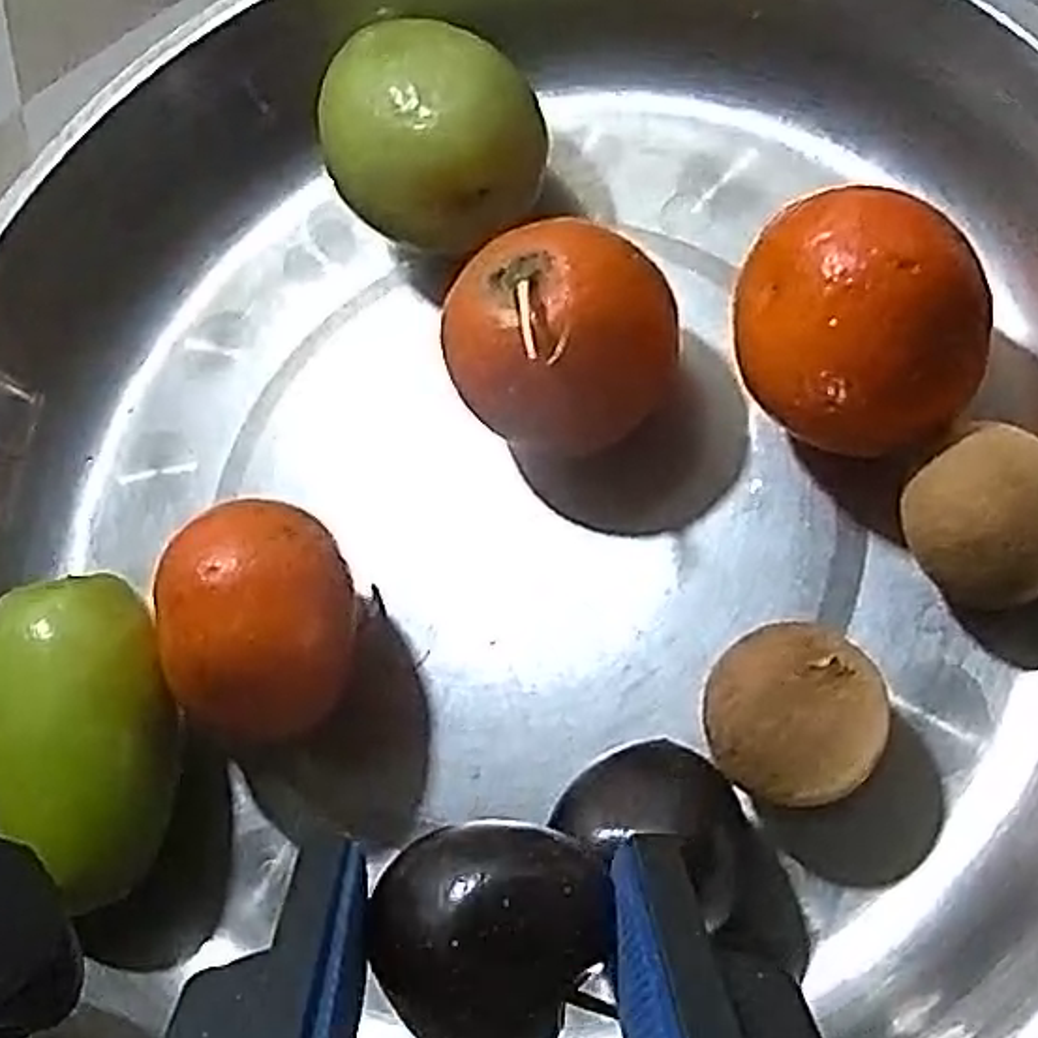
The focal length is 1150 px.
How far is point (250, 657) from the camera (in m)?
0.161
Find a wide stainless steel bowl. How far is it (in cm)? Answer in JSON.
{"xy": [171, 320], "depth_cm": 22.2}
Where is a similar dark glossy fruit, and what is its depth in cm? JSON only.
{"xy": [650, 787], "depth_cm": 14.8}
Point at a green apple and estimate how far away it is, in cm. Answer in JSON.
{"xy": [432, 117], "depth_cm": 18.1}
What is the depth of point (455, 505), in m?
0.193
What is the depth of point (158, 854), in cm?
17.6
